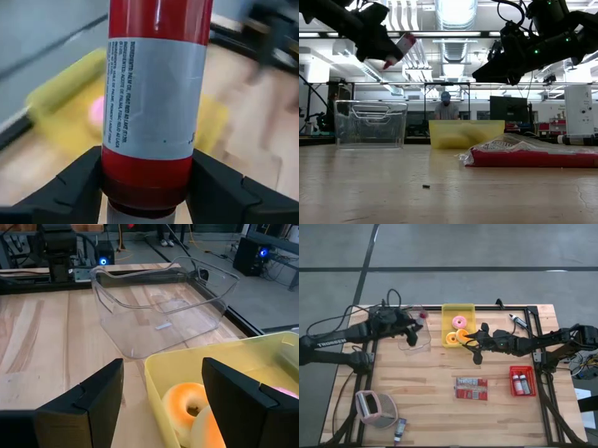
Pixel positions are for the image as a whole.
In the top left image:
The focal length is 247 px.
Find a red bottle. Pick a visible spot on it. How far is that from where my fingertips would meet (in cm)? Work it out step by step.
Where the fingertips would meet: at (143, 154), depth ≈ 11.0 cm
Red bottle: at (156, 86), depth ≈ 7.3 cm
Forward = object depth - fingertip depth = 7.3 - 11.0 = -3.7 cm
Right of the fingertips ≈ 0.0 cm
Down from the fingertips ≈ -2.6 cm
Straight-line distance = √(forward² + right² + down²) = √((-3.7)² + 0.0² + (-2.6)²) = 4.5 cm
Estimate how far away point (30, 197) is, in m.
0.06
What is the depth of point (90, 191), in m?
0.07
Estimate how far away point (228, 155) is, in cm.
39.8
